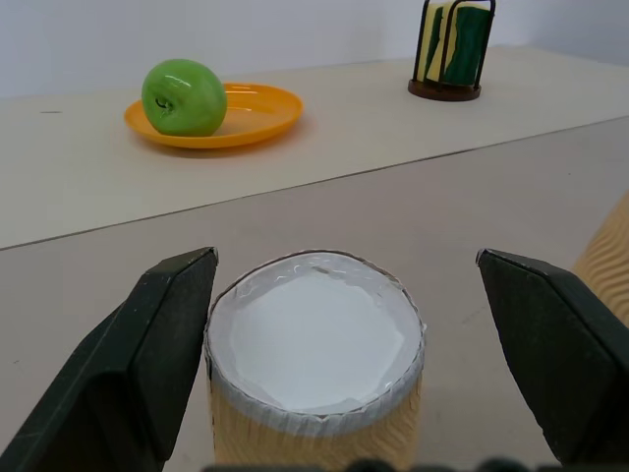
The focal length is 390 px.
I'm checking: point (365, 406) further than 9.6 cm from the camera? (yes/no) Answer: No
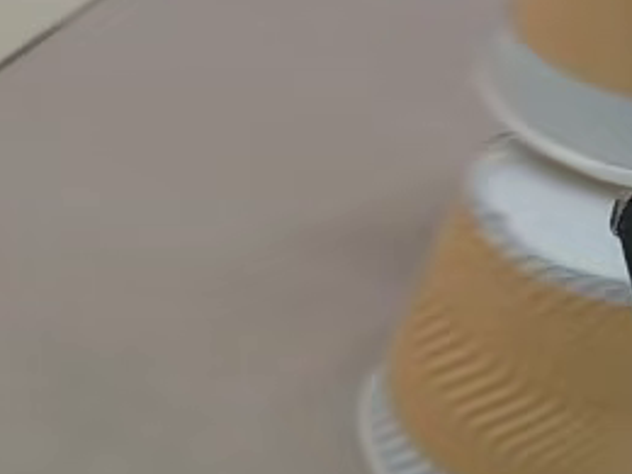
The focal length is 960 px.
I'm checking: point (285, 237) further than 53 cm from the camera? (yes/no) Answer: No
